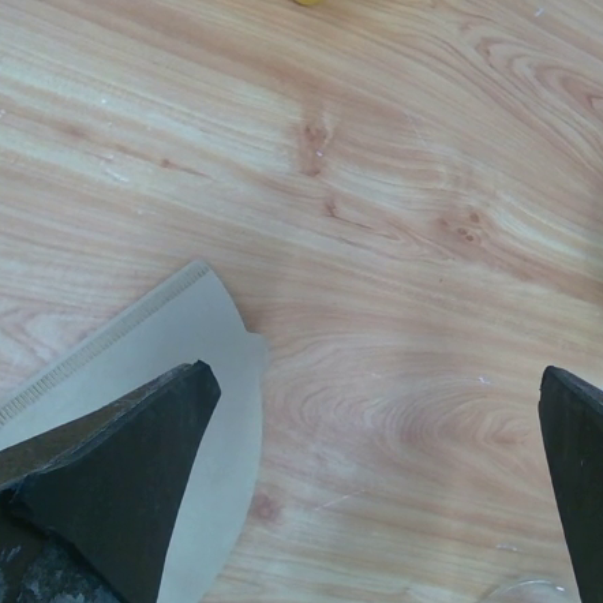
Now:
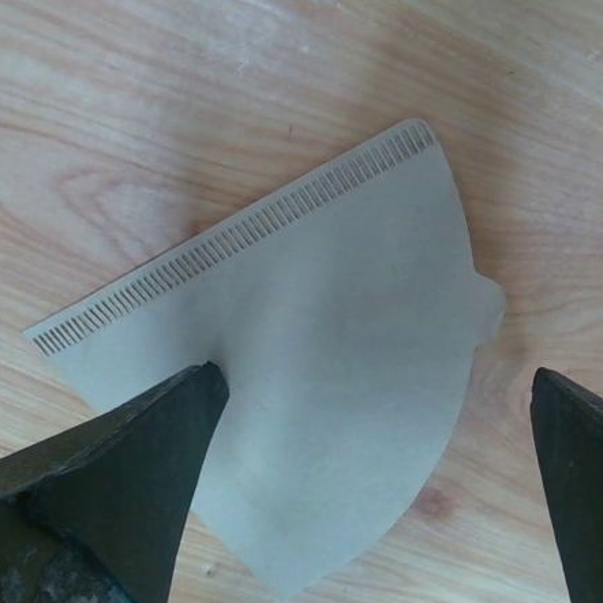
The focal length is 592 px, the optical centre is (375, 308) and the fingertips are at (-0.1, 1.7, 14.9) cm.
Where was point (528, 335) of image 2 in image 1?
[291, 369]
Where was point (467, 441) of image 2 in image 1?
[274, 451]
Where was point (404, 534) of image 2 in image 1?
[249, 541]
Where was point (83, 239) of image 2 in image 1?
[11, 352]
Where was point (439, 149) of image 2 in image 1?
[213, 272]
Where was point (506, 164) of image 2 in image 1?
[250, 275]
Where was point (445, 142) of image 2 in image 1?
[215, 268]
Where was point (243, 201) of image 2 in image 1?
[112, 314]
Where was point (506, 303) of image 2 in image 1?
[272, 351]
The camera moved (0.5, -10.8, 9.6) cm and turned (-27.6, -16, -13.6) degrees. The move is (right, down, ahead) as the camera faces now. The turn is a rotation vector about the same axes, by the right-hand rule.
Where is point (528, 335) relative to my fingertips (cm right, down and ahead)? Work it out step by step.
Match in image 1: (291, 369)
Lens distortion: small
With the camera's turn undone = (291, 369) rotated by (27.6, 16, 13.6) degrees = (483, 70)
Parallax in y = 70 - 335 = -265 px
Pixels from centre = 70 - 308 = -238 px
Depth = (focal length * move down - pixels from centre * move ahead) / parallax = (592 * (-10.8) - (-238) * 9.6) / (-265) = (-6393.6 - (-2284.8)) / (-265) = -4108.8 / (-265) = 15.5 cm
Right of the camera = (x - centre x) * depth / focal length = (528 - 375) * 15.5 / 592 = 4.0 cm
Down from the camera = (y - centre y) * depth / focal length = (335 - 308) * 15.5 / 592 = 0.7 cm
From the fingertips = (right, down, depth) - fingertips = (4.0, 0.7, 15.5) - (-0.1, 1.7, 14.9) = (4.1, -1.0, 0.6) cm
If I closed now, would that point be between the fingertips? maybe
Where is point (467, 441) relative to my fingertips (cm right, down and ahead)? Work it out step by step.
Match in image 1: (274, 451)
Lens distortion: small
With the camera's turn undone = (274, 451) rotated by (27.6, 16, 13.6) degrees = (446, 153)
Parallax in y = 153 - 441 = -288 px
Pixels from centre = 153 - 308 = -155 px
Depth = (focal length * move down - pixels from centre * move ahead) / parallax = (592 * (-10.8) - (-155) * 9.6) / (-288) = (-6393.6 - (-1488)) / (-288) = -4905.6 / (-288) = 17.0 cm
Right of the camera = (x - centre x) * depth / focal length = (467 - 375) * 17.0 / 592 = 2.6 cm
Down from the camera = (y - centre y) * depth / focal length = (441 - 308) * 17.0 / 592 = 3.8 cm
From the fingertips = (right, down, depth) - fingertips = (2.6, 3.8, 17.0) - (-0.1, 1.7, 14.9) = (2.7, 2.1, 2.1) cm
If I closed now, would that point be between the fingertips? no
